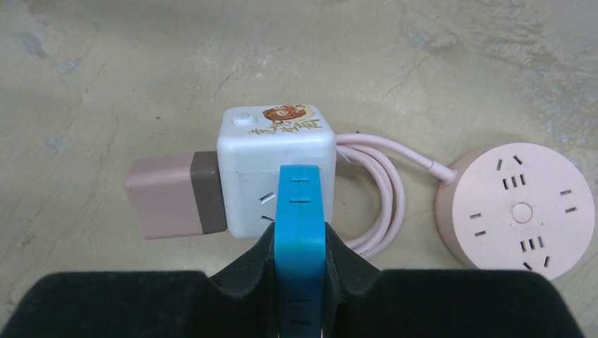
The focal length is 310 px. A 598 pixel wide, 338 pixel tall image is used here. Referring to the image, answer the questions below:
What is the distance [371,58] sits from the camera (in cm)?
25.5

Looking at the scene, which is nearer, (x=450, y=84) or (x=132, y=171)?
(x=132, y=171)

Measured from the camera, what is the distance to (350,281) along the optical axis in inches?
3.00

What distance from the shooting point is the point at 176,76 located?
0.865ft

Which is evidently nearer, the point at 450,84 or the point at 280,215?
the point at 280,215

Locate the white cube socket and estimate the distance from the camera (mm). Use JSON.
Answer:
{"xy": [268, 148], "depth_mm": 137}

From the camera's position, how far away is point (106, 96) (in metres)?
0.27

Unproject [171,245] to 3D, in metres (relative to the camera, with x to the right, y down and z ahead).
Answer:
(-0.112, 0.060, 0.255)

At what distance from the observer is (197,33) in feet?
0.87

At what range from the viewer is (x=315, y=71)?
257 mm

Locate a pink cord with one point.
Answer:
(400, 197)

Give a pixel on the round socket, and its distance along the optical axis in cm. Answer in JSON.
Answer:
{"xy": [517, 211], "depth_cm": 21.7}

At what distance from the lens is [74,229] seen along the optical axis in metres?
0.26

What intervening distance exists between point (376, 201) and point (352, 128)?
0.06 meters

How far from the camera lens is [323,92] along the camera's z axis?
10.07 inches

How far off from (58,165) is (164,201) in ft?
0.62

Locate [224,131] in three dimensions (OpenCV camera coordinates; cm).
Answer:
(-3.8, -2.0, 14.7)

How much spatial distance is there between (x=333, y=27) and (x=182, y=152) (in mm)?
167

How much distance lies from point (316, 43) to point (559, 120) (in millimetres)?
207

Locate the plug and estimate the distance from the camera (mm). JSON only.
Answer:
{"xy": [170, 193], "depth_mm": 147}
